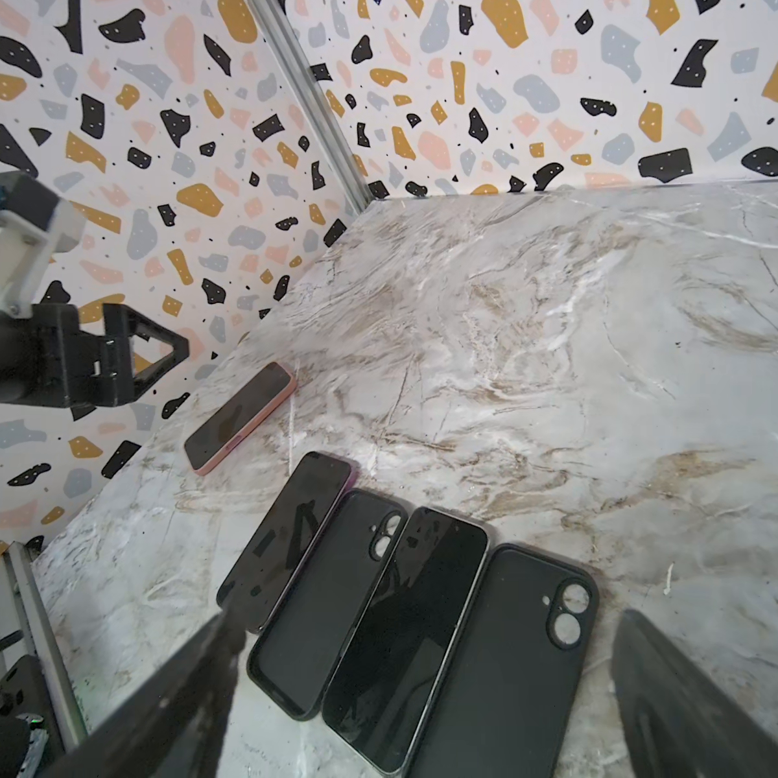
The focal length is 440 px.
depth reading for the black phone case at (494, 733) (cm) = 24.7
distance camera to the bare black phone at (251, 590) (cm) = 36.5
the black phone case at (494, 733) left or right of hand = right
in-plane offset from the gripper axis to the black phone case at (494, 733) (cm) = 4.0 right, then 18.9 down
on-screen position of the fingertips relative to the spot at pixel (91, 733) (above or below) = above
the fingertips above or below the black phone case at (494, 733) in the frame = above
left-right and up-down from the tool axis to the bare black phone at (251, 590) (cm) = 14.3 left, then 22.1 down
